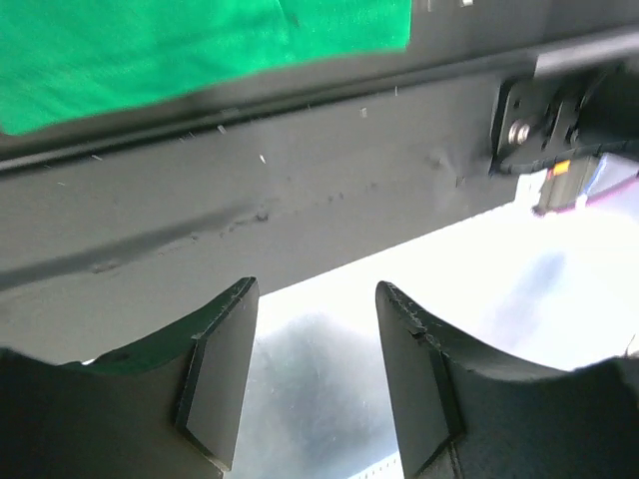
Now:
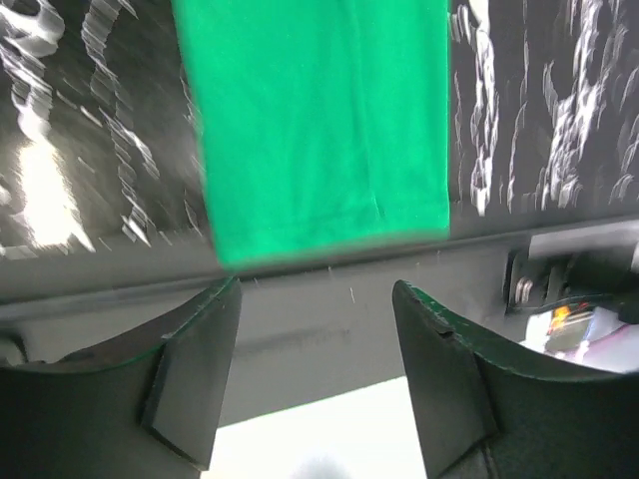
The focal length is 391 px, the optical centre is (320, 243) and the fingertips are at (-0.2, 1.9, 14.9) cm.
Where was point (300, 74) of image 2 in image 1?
out of view
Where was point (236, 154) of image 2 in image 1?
out of view
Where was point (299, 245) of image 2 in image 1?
[156, 94]
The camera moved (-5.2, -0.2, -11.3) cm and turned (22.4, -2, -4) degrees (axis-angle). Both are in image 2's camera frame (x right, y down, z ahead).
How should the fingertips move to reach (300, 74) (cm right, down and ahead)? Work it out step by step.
In image 1: out of view, so can't triangulate
Estimated depth ≈ 27.7 cm
Right of the camera ≈ -1.5 cm
Down from the camera ≈ -12.1 cm
From the fingertips = (right, down, depth) - fingertips = (-1.5, -12.1, 27.7) - (-0.2, 1.9, 14.9) = (-1.3, -14.0, 12.8) cm
Between the fingers? no
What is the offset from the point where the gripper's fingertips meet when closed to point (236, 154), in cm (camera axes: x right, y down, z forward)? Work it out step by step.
In image 1: out of view, so can't triangulate
Estimated depth ≈ 27.3 cm
Right of the camera ≈ -6.0 cm
Down from the camera ≈ -6.3 cm
From the fingertips = (right, down, depth) - fingertips = (-6.0, -6.3, 27.3) - (-0.2, 1.9, 14.9) = (-5.8, -8.2, 12.4) cm
Between the fingers? no
